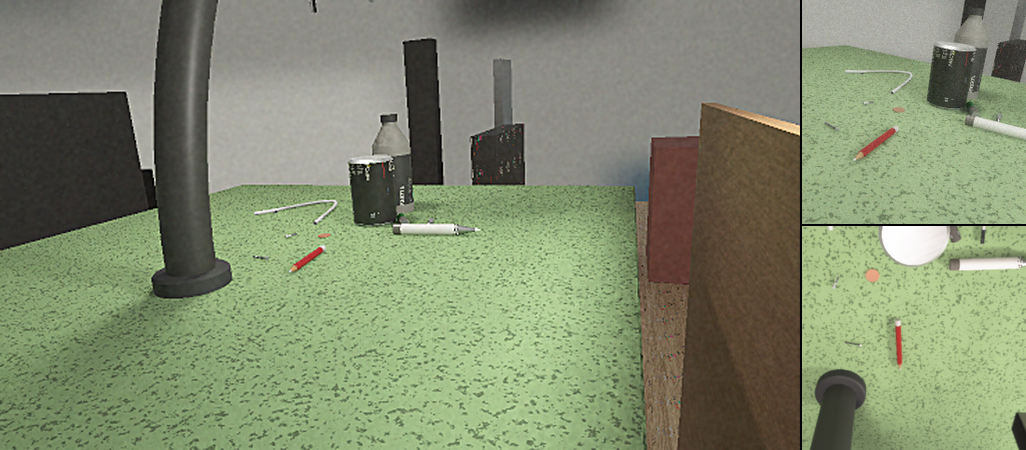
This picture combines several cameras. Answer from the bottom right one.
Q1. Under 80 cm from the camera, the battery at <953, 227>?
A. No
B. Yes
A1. B

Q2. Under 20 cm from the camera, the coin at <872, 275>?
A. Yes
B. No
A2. B

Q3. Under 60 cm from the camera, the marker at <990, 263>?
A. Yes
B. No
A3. A

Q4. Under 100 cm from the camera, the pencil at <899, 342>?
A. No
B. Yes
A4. B

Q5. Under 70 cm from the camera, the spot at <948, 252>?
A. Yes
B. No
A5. A

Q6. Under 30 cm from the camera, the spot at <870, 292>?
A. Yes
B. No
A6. B

